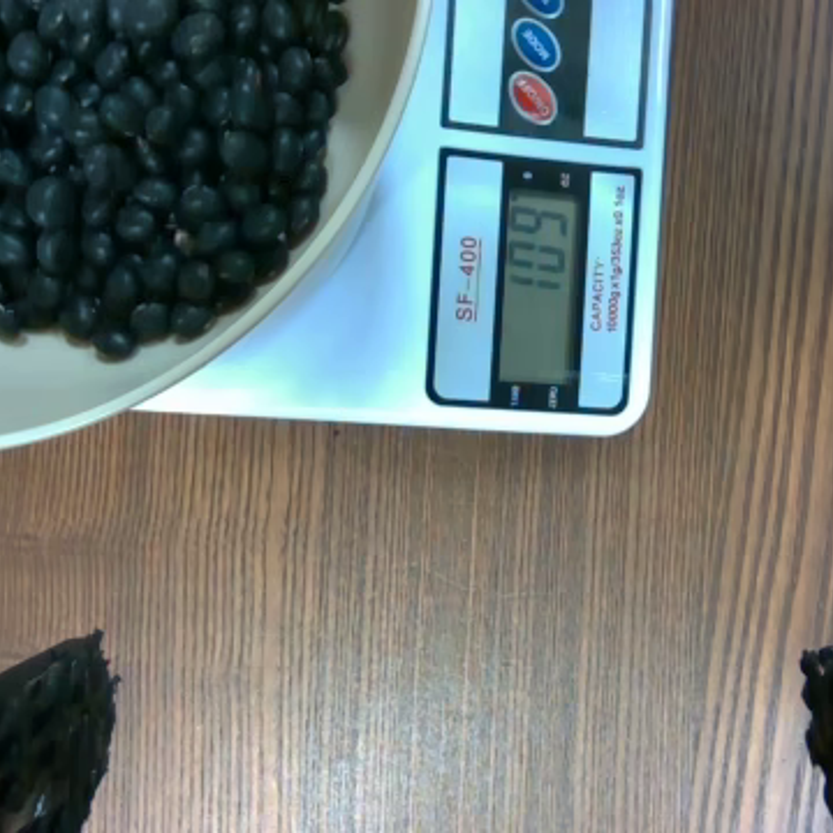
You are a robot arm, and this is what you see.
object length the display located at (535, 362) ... 0.051m
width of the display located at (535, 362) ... 0.020m
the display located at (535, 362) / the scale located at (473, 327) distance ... 0.019m
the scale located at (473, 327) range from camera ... 0.200m
